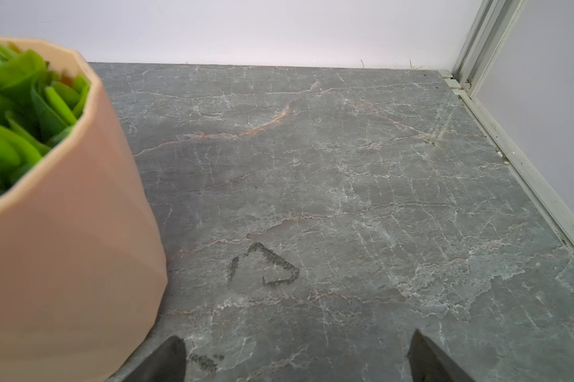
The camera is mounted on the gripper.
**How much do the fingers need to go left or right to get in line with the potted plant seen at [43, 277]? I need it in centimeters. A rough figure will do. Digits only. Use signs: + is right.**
-8

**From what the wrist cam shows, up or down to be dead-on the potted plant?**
up

